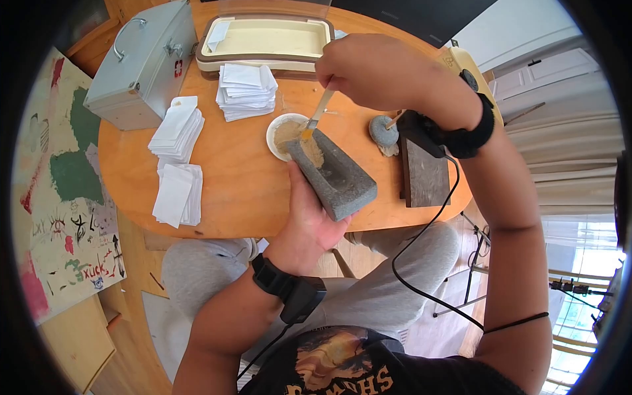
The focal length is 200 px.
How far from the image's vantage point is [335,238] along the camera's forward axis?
0.889 feet

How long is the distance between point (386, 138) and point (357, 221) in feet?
0.622

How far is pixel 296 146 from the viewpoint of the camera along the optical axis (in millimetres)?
308

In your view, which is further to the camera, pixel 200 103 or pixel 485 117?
pixel 200 103

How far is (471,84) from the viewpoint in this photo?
1.025 ft

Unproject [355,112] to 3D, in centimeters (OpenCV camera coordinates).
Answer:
(8.6, -18.8, 41.6)

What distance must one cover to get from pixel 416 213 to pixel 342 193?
322mm

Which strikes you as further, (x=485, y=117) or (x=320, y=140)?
(x=320, y=140)

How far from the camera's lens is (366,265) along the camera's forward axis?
1190 mm

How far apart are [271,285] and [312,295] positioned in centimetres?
5.5

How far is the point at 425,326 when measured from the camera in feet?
4.313

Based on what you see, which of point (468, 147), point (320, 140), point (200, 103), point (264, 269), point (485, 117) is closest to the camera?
point (485, 117)

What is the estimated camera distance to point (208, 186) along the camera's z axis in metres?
0.329

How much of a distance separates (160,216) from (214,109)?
0.748 feet

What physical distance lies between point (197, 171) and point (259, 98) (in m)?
0.165

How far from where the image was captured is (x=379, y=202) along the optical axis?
1.393 ft

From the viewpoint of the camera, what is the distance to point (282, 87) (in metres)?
0.381

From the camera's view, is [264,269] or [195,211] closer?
[264,269]

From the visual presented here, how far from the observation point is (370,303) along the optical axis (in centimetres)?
43.7

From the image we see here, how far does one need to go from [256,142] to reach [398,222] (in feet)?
1.157

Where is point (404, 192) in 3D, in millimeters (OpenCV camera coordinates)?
(200, -12, 432)

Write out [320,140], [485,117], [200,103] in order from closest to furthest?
1. [485,117]
2. [320,140]
3. [200,103]

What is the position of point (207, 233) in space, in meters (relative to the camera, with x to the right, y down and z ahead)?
(-0.199, 0.064, 0.329)
